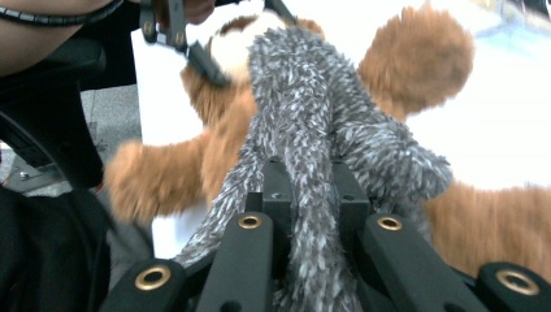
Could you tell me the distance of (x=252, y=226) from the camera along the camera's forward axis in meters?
0.069

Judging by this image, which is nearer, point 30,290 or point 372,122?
point 372,122

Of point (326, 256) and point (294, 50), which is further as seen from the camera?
point (294, 50)

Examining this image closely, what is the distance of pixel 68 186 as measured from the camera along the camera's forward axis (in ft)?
3.832

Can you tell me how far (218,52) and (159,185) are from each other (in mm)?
117

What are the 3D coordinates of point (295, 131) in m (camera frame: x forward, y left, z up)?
(0.097, -0.007, 0.009)

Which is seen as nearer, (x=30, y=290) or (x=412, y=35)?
(x=412, y=35)

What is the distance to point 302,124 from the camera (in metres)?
0.099

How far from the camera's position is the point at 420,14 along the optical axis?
0.509 feet

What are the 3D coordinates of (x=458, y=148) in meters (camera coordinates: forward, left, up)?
(0.255, -0.167, 0.007)

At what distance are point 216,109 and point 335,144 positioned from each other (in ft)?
0.395

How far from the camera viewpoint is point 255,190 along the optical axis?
0.098 m

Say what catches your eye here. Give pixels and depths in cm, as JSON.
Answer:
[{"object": "grey fuzzy cloth", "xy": [312, 111], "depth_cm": 10.7}]

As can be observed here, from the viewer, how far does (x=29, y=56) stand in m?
0.337

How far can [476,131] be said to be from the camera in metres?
0.265

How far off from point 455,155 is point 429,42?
0.472 ft

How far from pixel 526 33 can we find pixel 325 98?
0.409 meters

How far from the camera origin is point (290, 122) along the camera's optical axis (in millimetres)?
103
